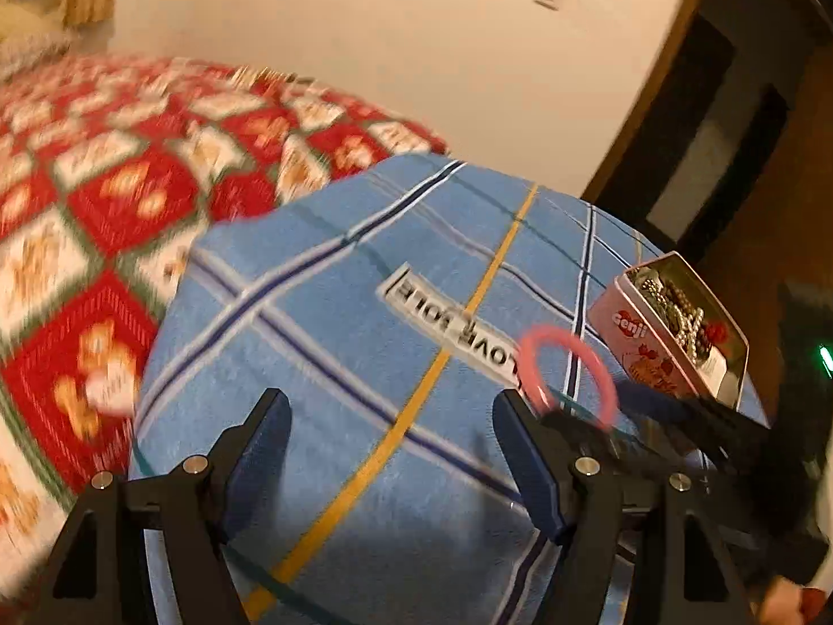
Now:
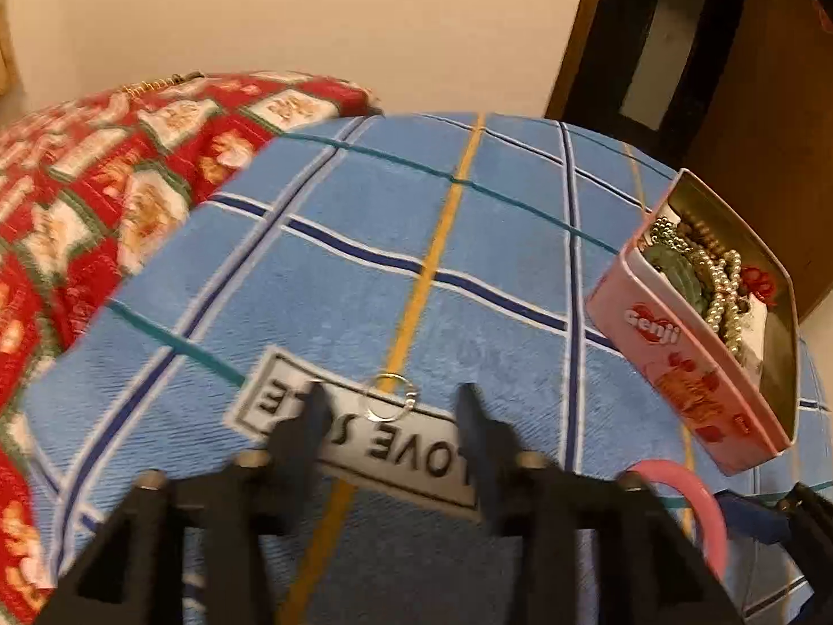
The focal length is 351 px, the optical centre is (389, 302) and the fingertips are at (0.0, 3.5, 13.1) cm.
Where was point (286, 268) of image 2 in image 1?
[414, 228]
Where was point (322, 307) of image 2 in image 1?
[435, 257]
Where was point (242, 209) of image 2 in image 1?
[388, 186]
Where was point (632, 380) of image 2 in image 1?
[613, 364]
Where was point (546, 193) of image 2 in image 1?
[573, 244]
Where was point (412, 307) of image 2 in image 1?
[486, 277]
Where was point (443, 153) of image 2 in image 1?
[510, 200]
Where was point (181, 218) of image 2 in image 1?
[323, 180]
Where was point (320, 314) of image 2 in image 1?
[433, 260]
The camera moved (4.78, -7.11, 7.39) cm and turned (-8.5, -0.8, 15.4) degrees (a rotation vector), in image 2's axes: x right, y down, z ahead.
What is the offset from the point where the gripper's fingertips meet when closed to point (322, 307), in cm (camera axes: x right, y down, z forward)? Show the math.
Match in image 1: (435, 257)
Lens distortion: small
With the camera's turn undone = (435, 257) rotated by (8.5, 0.8, -15.4) degrees = (420, 191)
Parallax in y = 191 - 307 = -116 px
Pixels from centre = 191 - 302 = -111 px
Depth = (focal length * move down - pixels from centre * move ahead) / parallax = (351 * (-7.11) - (-111) * 7.39) / (-116) = (-2495.61 - (-820.29)) / (-116) = -1675.32 / (-116) = 14.4 cm
Right of the camera = (x - centre x) * depth / focal length = (322 - 389) * 14.4 / 351 = -2.7 cm
Down from the camera = (y - centre y) * depth / focal length = (307 - 302) * 14.4 / 351 = 0.2 cm
Offset = (right, down, depth) - fingertips = (-2.7, 0.2, 14.4) - (0.0, 3.5, 13.1) = (-2.7, -3.3, 1.3) cm
Would closing now pinch that exact spot? no
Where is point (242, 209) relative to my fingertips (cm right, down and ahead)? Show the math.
Match in image 1: (388, 186)
Lens distortion: too large to triangulate
Estimated depth ≈ 16.4 cm
Right of the camera ≈ -7.6 cm
Down from the camera ≈ -4.8 cm
Offset = (right, down, depth) - fingertips = (-7.6, -4.8, 16.4) - (0.0, 3.5, 13.1) = (-7.6, -8.3, 3.3) cm
Would closing now pinch that exact spot? no
